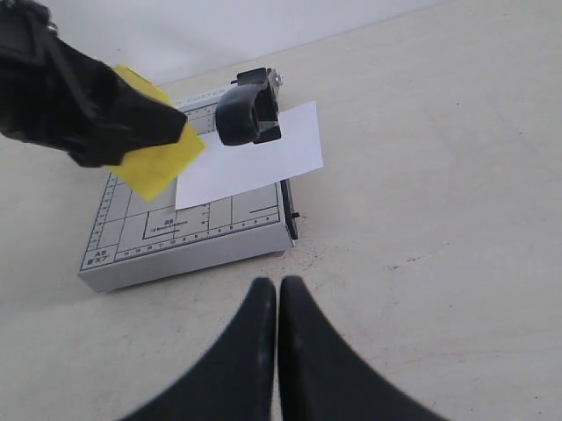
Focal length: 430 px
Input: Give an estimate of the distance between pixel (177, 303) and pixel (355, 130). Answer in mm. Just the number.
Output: 241
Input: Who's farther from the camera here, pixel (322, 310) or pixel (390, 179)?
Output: pixel (390, 179)
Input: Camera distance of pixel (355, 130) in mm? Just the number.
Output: 445
